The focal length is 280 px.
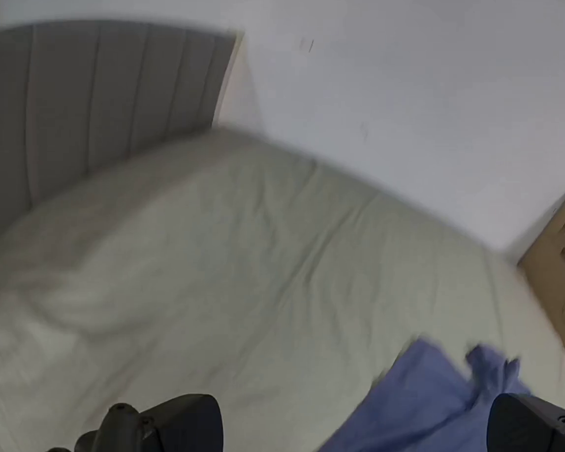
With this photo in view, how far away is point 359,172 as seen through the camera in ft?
3.584

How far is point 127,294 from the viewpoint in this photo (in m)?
0.391

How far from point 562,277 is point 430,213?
621 mm

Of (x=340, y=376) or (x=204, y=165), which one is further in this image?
(x=204, y=165)

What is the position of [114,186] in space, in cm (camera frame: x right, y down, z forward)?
(-41.5, -10.9, 62.6)

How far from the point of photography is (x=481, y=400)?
33.8 cm

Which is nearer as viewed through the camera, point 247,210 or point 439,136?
point 247,210

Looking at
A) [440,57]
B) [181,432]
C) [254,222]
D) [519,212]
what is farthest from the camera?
[519,212]

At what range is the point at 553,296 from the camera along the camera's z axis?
67.3 cm

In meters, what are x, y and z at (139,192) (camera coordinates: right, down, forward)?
(-0.345, -0.089, 0.629)

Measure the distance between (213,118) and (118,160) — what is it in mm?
521

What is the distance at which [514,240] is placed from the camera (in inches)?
38.19

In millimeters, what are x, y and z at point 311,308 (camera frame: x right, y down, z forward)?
(47, 140, 462)

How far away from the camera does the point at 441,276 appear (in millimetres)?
680

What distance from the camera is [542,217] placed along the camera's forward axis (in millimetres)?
878

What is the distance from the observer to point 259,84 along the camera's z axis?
1059 mm

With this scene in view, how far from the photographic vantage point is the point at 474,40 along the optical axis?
0.725m

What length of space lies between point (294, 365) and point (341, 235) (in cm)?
40.7

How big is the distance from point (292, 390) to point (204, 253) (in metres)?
0.291

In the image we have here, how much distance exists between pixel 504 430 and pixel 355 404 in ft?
1.061

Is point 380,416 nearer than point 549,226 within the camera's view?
Yes

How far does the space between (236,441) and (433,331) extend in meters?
0.436

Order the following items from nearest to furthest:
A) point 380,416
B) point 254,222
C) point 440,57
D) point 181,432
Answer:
point 181,432 < point 380,416 < point 254,222 < point 440,57
